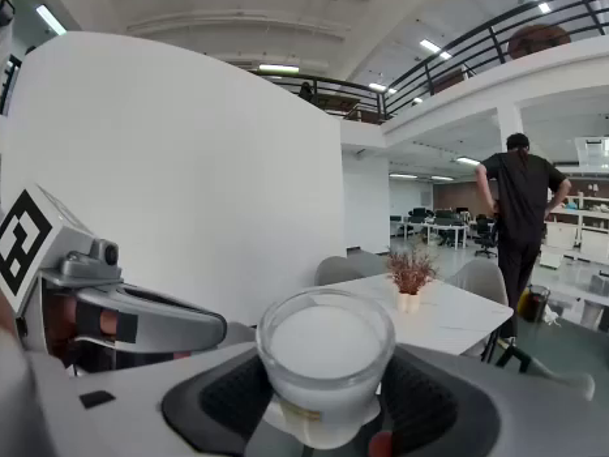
Before I do anything, I need to know how wide the dried reddish plant @ column 411, row 267 is.
Answer:
16 centimetres
Which one is closer up, the black railing @ column 347, row 99 or the dried reddish plant @ column 411, row 267?
Answer:
The dried reddish plant
How far apart, point to point, are the black railing @ column 347, row 99 and the dried reddish plant @ column 411, row 267?
Answer:
427 centimetres
